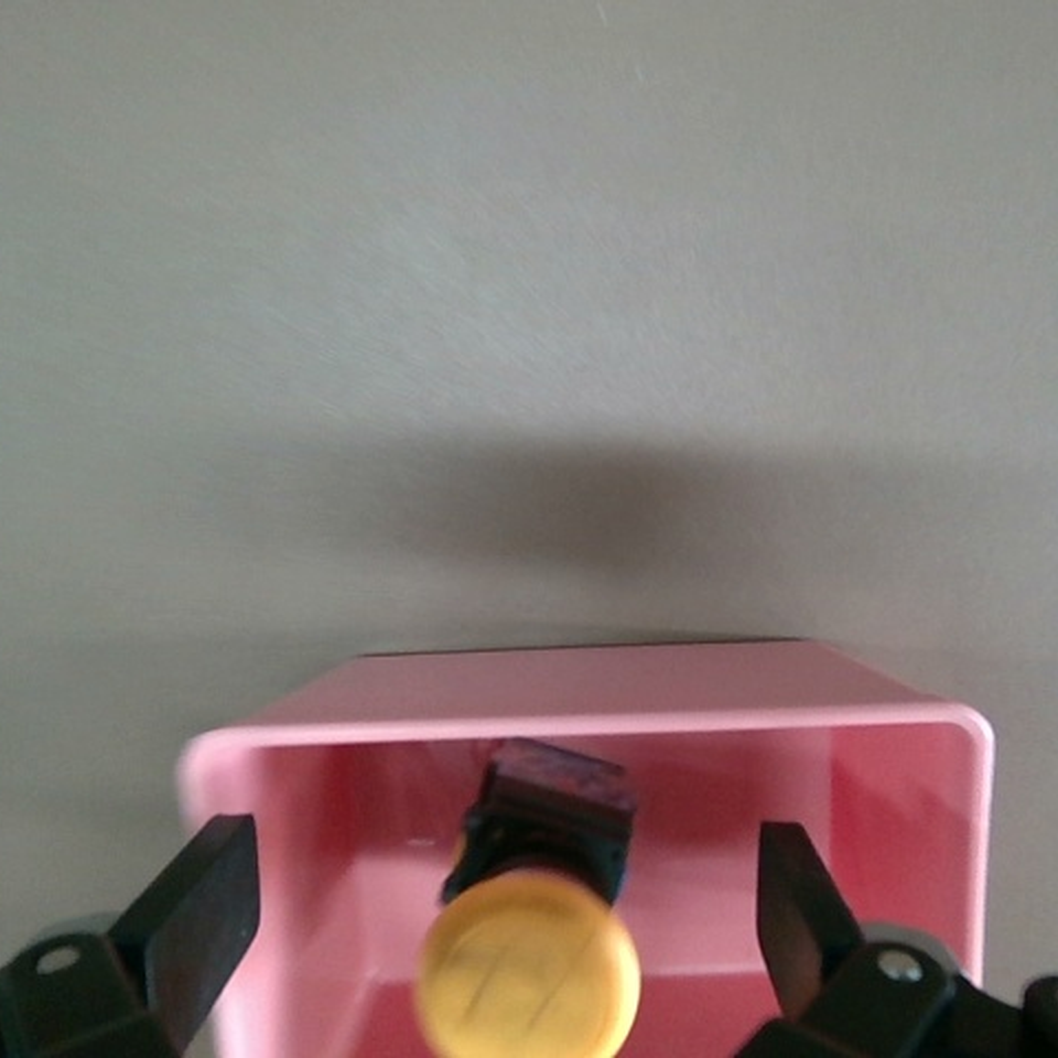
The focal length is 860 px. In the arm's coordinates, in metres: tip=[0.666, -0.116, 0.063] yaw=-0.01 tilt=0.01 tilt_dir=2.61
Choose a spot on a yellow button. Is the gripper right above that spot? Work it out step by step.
Yellow button: pixel (530, 968)
Where the gripper would land: (515, 842)
Error right in the image ≈ 0.004 m
Error up in the image ≈ -0.013 m
Image right, in the arm's axes = (cos(yaw), sin(yaw)) = (cos(-0.01), sin(-0.01)) = (1.000, -0.010)
Image up, in the arm's axes = (-sin(yaw), cos(yaw)) = (0.010, 1.000)
Move = error right · image right + error up · image up = 0.004 · (1.000, -0.010) + (-0.013) · (0.010, 1.000) = (0.004, -0.013) m
Goal = tip + move = (0.666, -0.116) + (0.004, -0.013) = (0.670, -0.129) m
Distance to move = √(0.004² + (-0.013)²) = 0.014 m
Lined up (within 0.02 m)? 0.014 < 0.02, so yes
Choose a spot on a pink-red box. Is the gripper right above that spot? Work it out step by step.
Pink-red box: pixel (589, 717)
Where the gripper would land: (515, 842)
Error right in the image ≈ 0.015 m
Error up in the image ≈ 0.025 m
Image right, in the arm's axes = (cos(yaw), sin(yaw)) = (cos(-0.01), sin(-0.01)) = (1.000, -0.010)
Image up, in the arm's axes = (-sin(yaw), cos(yaw)) = (0.010, 1.000)
Move = error right · image right + error up · image up = 0.015 · (1.000, -0.010) + 0.025 · (0.010, 1.000) = (0.015, 0.025) m
Goal = tip + move = (0.666, -0.116) + (0.015, 0.025) = (0.681, -0.091) m
Distance to move = √(0.015² + 0.025²) = 0.029 m
Lined up (within 0.02 m)? 0.029 ≥ 0.02, so no
